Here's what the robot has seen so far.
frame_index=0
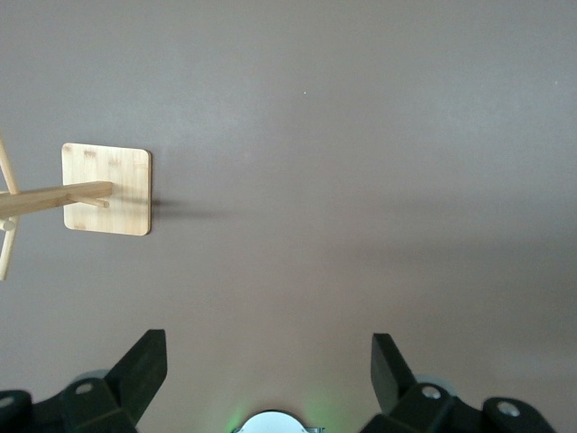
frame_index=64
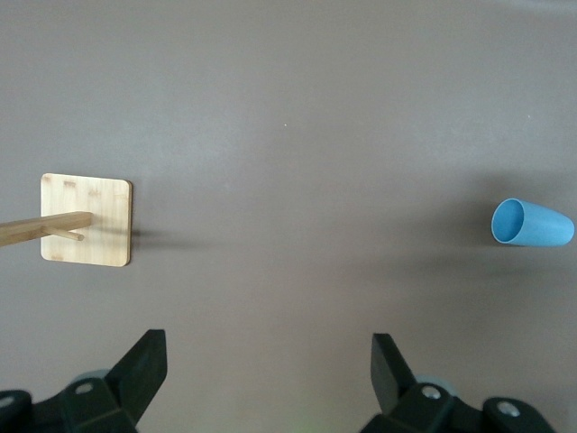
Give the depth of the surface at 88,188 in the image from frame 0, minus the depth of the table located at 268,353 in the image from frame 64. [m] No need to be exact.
-0.09
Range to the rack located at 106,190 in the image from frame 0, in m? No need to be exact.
0.62
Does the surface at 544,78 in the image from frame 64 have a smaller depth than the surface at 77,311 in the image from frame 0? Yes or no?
Yes
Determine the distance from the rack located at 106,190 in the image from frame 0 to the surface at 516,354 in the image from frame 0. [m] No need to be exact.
0.83
